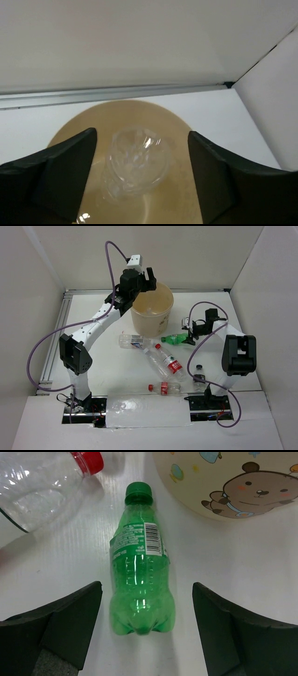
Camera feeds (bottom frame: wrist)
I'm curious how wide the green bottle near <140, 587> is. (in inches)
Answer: 2.2 in
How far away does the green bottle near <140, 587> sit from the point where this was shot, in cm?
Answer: 15.8 cm
